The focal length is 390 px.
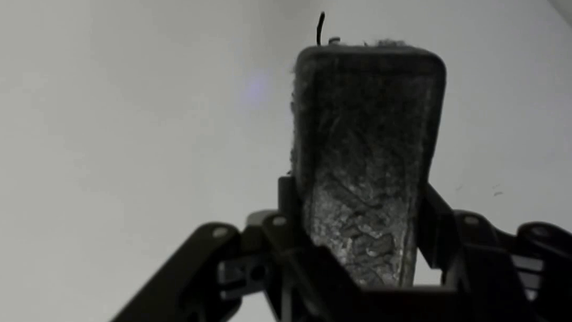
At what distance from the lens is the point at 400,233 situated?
147 millimetres

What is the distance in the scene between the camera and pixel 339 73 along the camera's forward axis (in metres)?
0.126

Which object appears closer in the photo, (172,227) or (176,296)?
(176,296)

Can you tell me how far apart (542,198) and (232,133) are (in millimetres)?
410

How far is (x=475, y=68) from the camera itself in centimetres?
45.4

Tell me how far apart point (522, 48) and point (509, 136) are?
0.373 feet

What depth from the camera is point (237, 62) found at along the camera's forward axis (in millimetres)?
323

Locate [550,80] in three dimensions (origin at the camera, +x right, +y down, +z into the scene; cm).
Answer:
(34.0, -10.4, 50.5)

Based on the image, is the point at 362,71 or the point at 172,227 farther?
the point at 172,227

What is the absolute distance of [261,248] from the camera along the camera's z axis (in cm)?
11.9

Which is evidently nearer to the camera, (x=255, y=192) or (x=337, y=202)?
(x=337, y=202)

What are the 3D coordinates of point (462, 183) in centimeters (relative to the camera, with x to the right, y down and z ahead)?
(19.9, 2.5, 44.0)

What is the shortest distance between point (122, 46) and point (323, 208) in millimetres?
220

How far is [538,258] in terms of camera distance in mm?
114

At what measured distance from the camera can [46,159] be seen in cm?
26.8

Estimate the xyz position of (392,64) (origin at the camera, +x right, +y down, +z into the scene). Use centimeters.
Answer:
(3.4, -3.1, 12.6)

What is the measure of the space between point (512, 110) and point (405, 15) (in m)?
0.186

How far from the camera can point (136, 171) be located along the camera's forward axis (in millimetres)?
284

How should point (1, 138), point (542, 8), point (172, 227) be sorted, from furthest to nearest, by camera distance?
1. point (542, 8)
2. point (172, 227)
3. point (1, 138)

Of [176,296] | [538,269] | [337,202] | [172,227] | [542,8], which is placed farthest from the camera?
[542,8]

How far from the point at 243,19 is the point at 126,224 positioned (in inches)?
7.49

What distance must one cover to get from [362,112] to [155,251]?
0.225 m

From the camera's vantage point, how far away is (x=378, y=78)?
127mm
